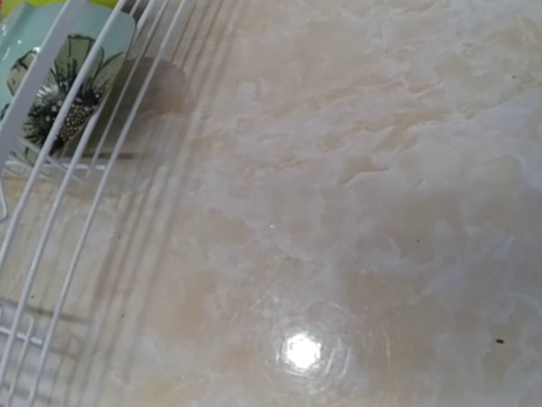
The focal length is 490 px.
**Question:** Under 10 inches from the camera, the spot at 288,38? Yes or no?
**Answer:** No.

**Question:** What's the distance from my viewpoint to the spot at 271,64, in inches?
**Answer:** 12.6 inches.

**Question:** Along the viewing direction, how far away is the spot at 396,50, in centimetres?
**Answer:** 29.5 centimetres.

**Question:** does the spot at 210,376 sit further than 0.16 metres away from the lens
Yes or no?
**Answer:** Yes.

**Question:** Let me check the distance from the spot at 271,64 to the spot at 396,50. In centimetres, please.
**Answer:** 8.3 centimetres.

